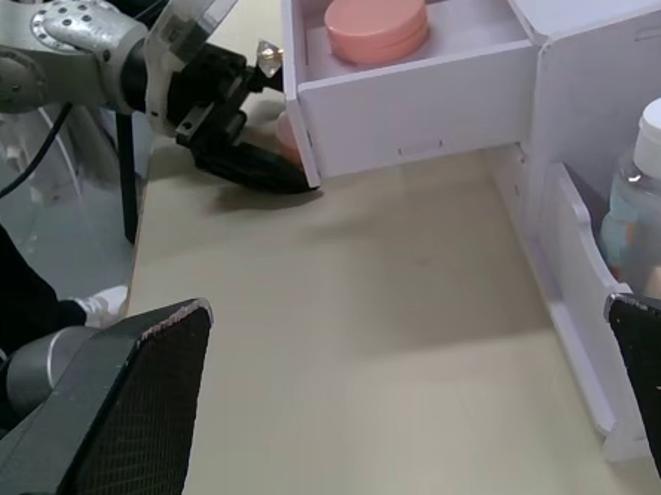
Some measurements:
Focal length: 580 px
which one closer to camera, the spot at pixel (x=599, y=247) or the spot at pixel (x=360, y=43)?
The spot at pixel (x=599, y=247)
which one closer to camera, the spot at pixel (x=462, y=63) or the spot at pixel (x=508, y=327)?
The spot at pixel (x=462, y=63)
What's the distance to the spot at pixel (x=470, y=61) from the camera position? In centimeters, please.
22.8 centimetres
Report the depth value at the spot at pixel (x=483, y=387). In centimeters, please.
25.6 centimetres
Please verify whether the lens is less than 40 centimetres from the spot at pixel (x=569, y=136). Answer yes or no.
Yes
